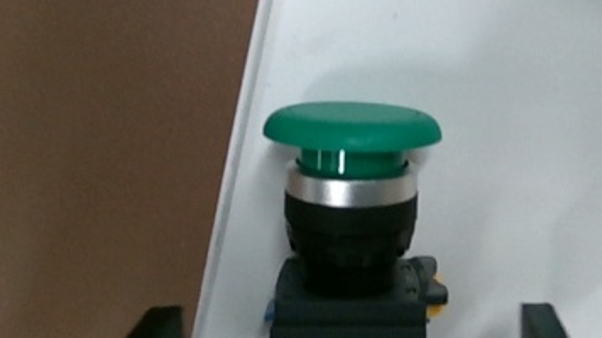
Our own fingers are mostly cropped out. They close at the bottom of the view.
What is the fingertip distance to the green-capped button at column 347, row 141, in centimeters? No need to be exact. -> 6
